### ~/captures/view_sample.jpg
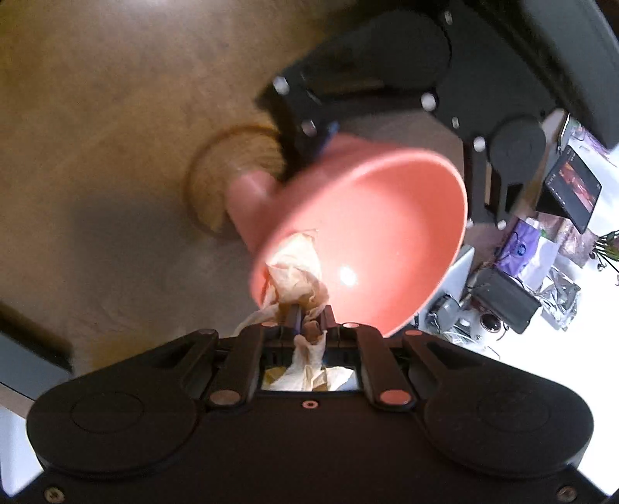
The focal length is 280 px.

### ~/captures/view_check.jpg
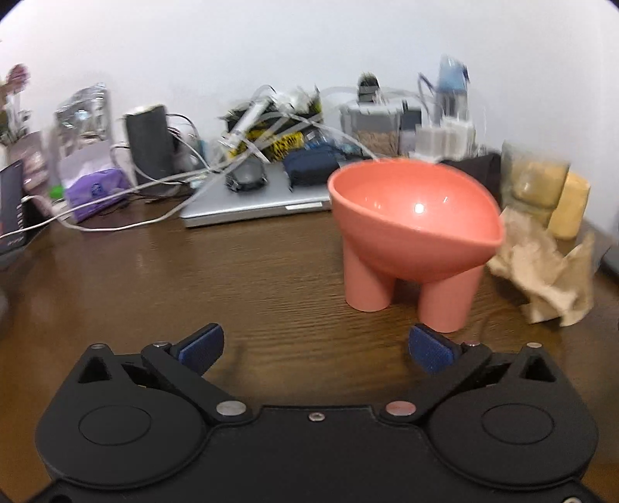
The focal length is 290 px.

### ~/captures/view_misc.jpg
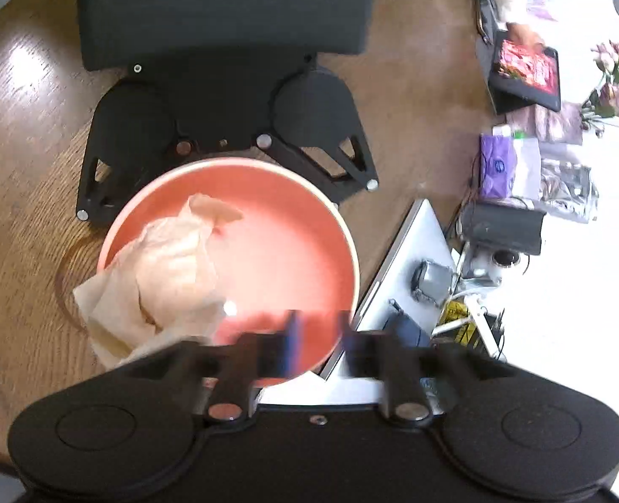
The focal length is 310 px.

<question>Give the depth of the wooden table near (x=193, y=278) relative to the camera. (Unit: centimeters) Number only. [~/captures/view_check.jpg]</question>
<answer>27.3</answer>
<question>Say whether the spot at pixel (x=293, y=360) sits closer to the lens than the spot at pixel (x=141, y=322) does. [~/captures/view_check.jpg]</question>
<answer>Yes.</answer>
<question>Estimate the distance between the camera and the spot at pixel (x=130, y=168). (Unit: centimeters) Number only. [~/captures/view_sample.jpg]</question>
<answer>12.8</answer>
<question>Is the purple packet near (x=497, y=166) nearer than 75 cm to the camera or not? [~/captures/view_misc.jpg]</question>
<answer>Yes.</answer>
